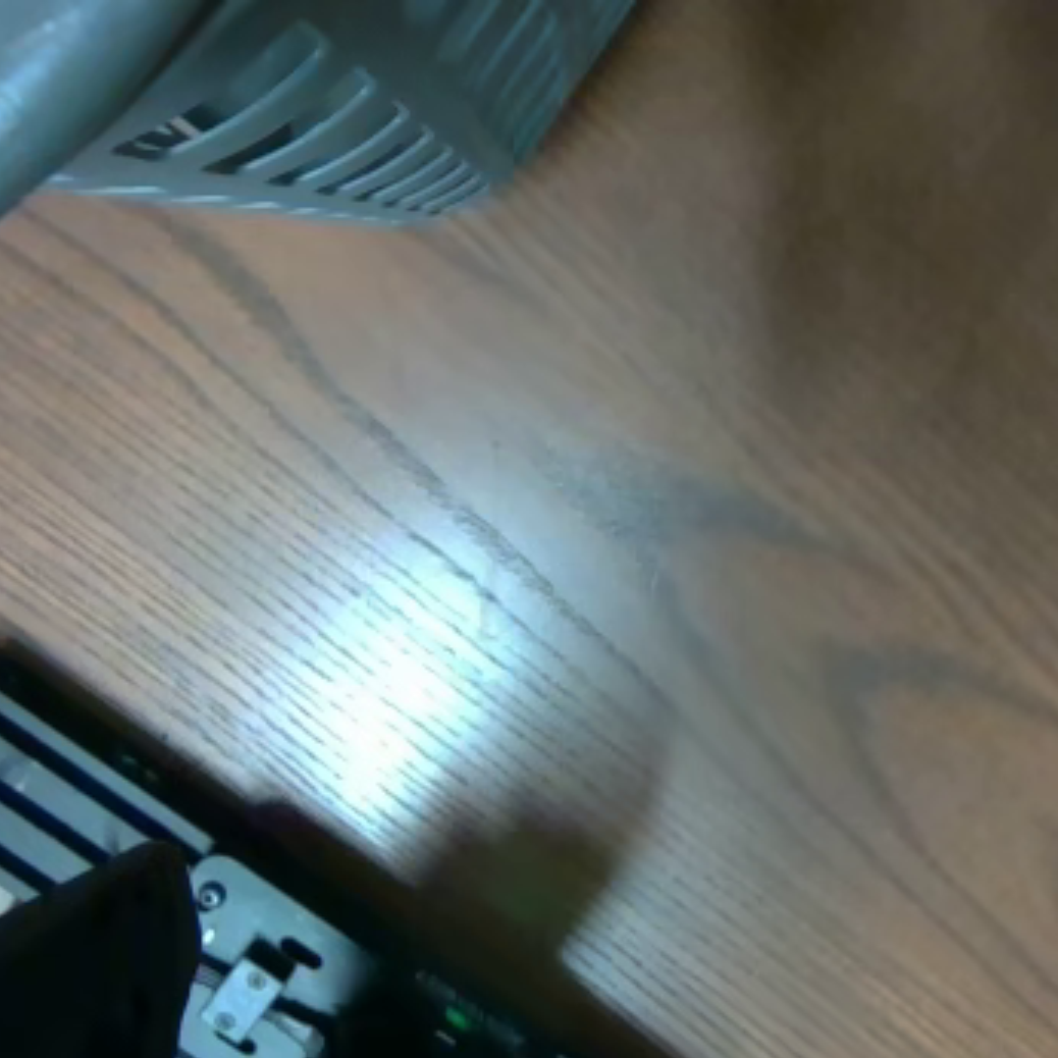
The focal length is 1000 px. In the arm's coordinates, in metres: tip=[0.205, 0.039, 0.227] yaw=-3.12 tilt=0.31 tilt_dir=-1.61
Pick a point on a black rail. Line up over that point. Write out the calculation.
Black rail: at (84, 799)
Where the gripper would land: (651, 548)
Offset right in the image ≈ -0.193 m
Offset up in the image ≈ -0.086 m
Image right, in the arm's axes = (cos(yaw), sin(yaw)) = (cos(-3.12), sin(-3.12)) = (-1.000, -0.022)
Image up, in the arm's axes = (-sin(yaw), cos(yaw)) = (0.022, -1.000)
Move = offset right * image right + offset up * image up = -0.193 * (-1.000, -0.022) + (-0.086) * (0.022, -1.000) = (0.191, 0.090) m
Target = tip + move = (0.205, 0.039) + (0.191, 0.090) = (0.396, 0.129) m
Distance to move = sqrt(0.191^2 + 0.090^2) = 0.211 m
Lined up before the move (within 0.02 m)? 0.211 >= 0.02, so no
